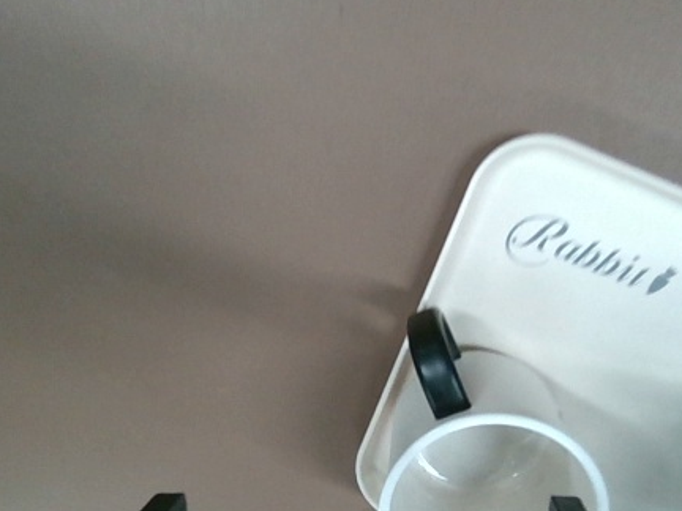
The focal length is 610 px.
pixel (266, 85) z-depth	30.2 centimetres
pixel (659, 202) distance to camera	28.6 centimetres
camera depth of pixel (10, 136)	32.1 centimetres
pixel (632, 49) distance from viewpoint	27.8 centimetres
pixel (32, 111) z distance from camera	31.7 centimetres
